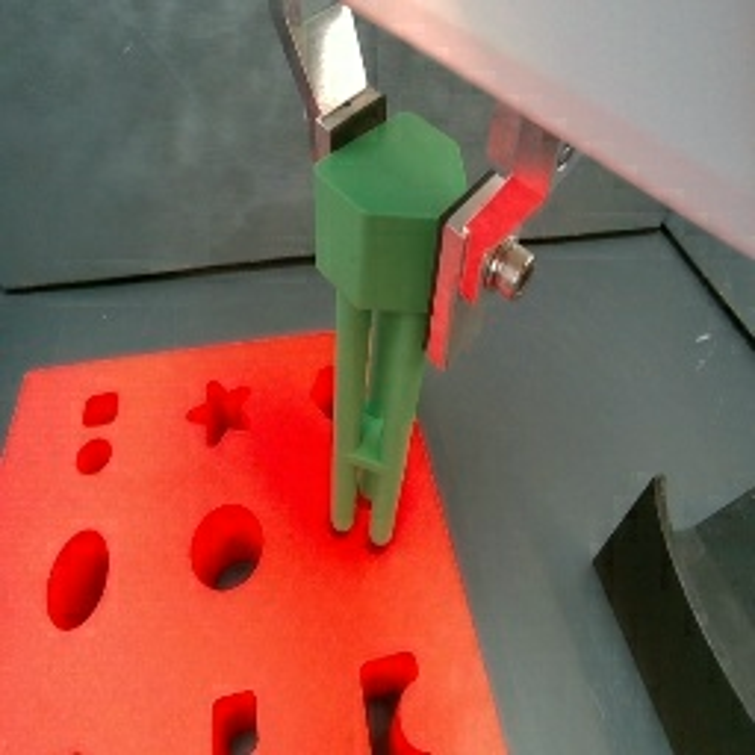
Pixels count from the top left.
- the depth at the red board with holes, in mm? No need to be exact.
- 222 millimeters.
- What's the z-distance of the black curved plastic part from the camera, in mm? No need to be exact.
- 230 millimeters.
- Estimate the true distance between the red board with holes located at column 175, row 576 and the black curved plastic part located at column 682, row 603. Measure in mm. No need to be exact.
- 252 millimeters.
